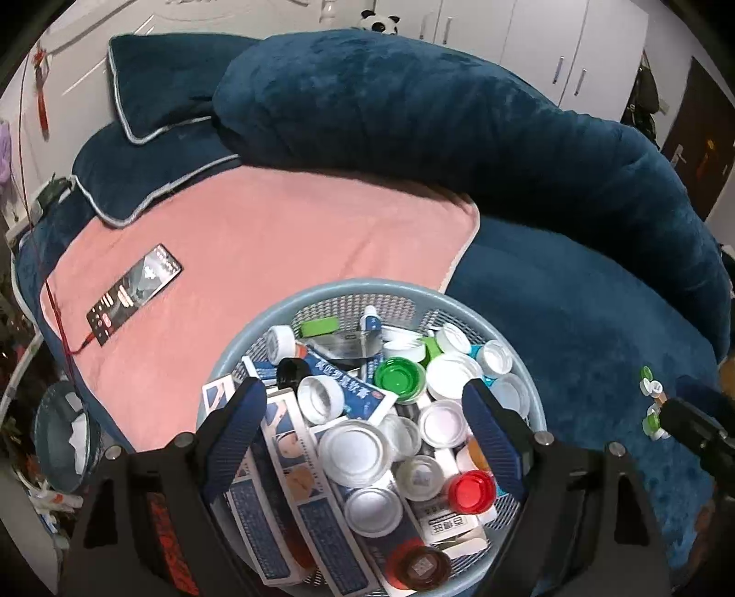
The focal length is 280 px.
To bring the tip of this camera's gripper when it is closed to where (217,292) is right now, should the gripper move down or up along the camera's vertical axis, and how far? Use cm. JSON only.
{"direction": "up", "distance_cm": 5.1}

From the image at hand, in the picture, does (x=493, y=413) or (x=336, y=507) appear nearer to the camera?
(x=493, y=413)

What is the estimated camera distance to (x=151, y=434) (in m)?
0.190

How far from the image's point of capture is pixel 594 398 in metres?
0.261

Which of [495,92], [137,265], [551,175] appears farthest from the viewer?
[551,175]

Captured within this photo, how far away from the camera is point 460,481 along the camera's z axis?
0.137 m

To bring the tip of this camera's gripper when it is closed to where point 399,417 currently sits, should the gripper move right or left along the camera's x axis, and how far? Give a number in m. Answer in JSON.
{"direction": "right", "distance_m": 0.020}

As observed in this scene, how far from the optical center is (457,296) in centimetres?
33.6

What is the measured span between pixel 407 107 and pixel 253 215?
1.006 feet

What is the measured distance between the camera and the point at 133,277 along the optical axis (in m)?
0.280

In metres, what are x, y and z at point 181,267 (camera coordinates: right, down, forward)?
(-0.241, -0.050, 0.308)

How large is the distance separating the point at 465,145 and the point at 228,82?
1.669ft

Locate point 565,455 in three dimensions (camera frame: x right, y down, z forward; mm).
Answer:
(58, 44, 59)

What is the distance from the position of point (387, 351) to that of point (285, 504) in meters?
0.127

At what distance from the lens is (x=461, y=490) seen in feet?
0.436

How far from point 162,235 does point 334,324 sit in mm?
323

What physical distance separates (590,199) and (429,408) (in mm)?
524

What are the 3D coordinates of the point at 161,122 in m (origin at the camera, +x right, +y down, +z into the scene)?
(-0.415, -0.373, 0.365)

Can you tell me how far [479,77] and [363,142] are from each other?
25.0cm

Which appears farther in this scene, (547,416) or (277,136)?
(277,136)

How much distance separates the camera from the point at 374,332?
0.190 meters

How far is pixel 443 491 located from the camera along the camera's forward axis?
0.468 ft

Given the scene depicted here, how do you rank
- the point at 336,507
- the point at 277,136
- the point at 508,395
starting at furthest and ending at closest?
1. the point at 277,136
2. the point at 508,395
3. the point at 336,507

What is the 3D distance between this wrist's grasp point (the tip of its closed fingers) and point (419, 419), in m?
0.062

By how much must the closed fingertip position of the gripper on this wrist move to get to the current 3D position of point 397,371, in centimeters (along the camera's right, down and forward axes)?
(2.0, 0.8, 5.1)

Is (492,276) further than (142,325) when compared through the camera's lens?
Yes

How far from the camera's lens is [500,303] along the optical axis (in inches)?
13.54
